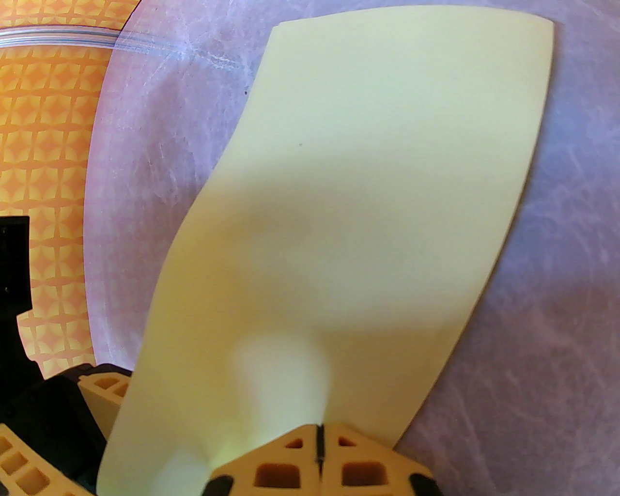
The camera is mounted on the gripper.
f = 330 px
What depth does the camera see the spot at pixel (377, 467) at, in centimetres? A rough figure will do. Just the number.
7
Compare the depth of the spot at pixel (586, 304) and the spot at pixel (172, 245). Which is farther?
spot at pixel (172, 245)
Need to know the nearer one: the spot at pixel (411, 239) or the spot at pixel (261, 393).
spot at pixel (411, 239)
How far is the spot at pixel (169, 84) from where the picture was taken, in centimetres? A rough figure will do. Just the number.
17
